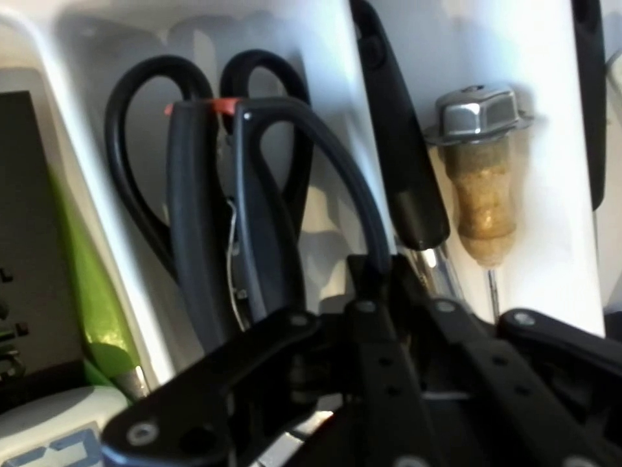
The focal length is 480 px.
Give me the direct distance from the peeler-like black handle at (x=405, y=162) to the black-handled scissors at (x=268, y=240).
Options: 0.09 meters | 0.04 meters | 0.02 meters | 0.18 meters

0.09 meters

Can you tell if the peeler-like black handle at (x=405, y=162) is closer to the camera than the black-handled scissors at (x=268, y=240)?
Options: Yes | No

No

From this vantage point, how far off is the surface at (x=435, y=425)?
Options: 0.04 meters | 0.09 meters

0.09 meters

Work out whether the surface at (x=398, y=444) or the surface at (x=335, y=291) is the more distant one.
Options: the surface at (x=398, y=444) | the surface at (x=335, y=291)

the surface at (x=335, y=291)

Pick the farther one: the surface at (x=528, y=113) or the surface at (x=109, y=128).
Options: the surface at (x=528, y=113) | the surface at (x=109, y=128)

the surface at (x=528, y=113)

From the surface at (x=435, y=425), how far is the surface at (x=81, y=431)?
Options: 0.07 meters | 0.13 meters

0.13 meters

What is the distance between the surface at (x=109, y=128) and the surface at (x=398, y=444), measured point to point?
Options: 0.44 meters | 0.82 meters | 0.12 meters | 0.23 meters

0.12 meters

How far off is the surface at (x=49, y=113) from whoever took this picture?
Options: 0.16 meters | 0.34 meters

0.16 meters

